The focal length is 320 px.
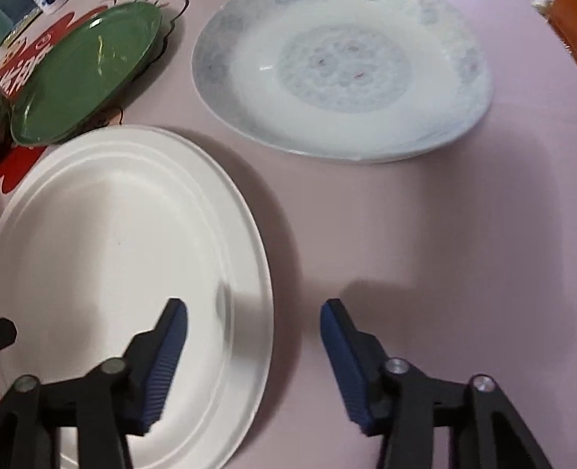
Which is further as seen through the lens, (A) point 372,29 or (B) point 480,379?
(A) point 372,29

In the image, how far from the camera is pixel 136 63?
18.0 cm

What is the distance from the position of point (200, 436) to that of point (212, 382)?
0.093ft

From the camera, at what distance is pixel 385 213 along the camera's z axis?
0.148m

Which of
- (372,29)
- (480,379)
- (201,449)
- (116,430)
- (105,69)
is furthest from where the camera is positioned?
(105,69)

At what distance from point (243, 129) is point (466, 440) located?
156 mm

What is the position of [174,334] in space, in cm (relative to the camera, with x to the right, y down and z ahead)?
(-3.8, 3.5, 9.8)

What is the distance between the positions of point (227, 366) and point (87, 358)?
9.2cm

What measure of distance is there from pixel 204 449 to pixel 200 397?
0.090ft

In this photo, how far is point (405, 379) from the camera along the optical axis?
74 mm

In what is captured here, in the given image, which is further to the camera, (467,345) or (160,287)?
(160,287)

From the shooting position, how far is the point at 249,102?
0.558ft

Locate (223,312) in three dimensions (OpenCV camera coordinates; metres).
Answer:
(-0.029, 0.035, 0.136)

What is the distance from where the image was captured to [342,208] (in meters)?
0.152

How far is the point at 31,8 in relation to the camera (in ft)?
1.183

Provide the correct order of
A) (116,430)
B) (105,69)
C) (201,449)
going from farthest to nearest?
1. (105,69)
2. (201,449)
3. (116,430)

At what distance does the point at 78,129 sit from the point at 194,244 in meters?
0.143

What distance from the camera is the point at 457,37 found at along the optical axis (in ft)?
0.488

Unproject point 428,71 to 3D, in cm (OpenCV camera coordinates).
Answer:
(8.8, -9.7, 15.9)

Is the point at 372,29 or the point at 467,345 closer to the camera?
the point at 467,345

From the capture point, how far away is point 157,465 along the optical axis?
11.9cm

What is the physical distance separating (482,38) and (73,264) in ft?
1.111

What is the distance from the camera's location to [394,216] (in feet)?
0.482
